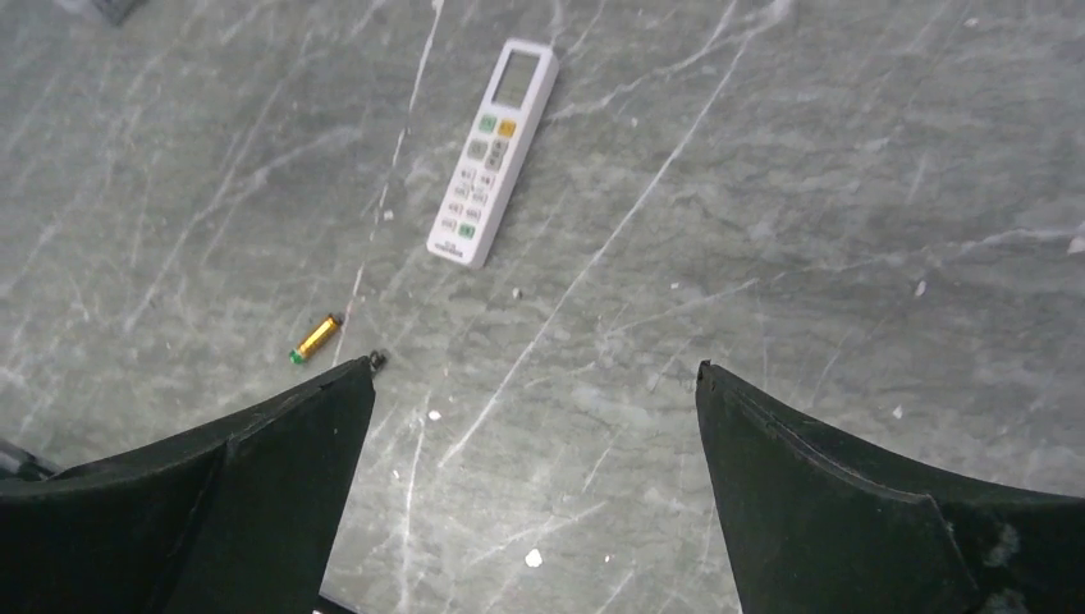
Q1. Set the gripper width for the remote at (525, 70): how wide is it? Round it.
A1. Around 4 centimetres across.

